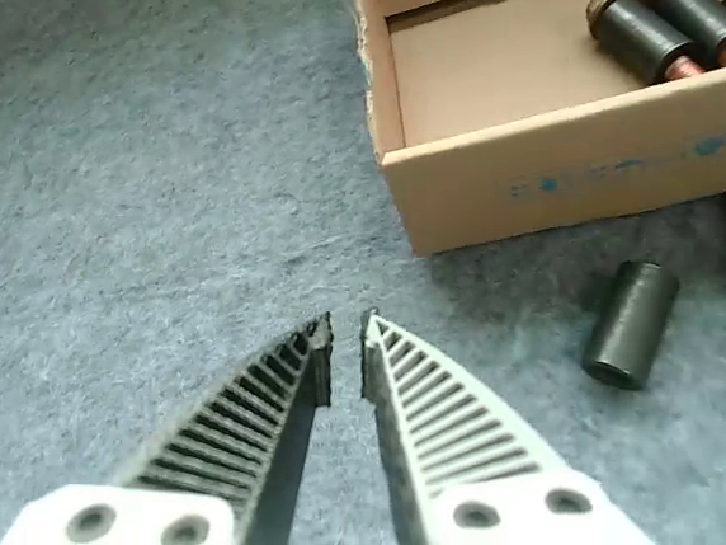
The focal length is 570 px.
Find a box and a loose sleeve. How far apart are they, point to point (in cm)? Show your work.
Box: pixel (556, 178), depth ~ 16.9 cm
Loose sleeve: pixel (631, 323), depth ~ 16.2 cm
Difference across the image ~ 4.6 cm
Depth difference = 16.9 - 16.2 = 0.7 cm
Straight-line distance = sqrt(difference across the image**2 + depth difference**2) = sqrt(4.6**2 + 0.7**2) = 4.7 cm
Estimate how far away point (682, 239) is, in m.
0.18
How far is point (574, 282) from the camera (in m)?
0.19
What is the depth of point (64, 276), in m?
0.26
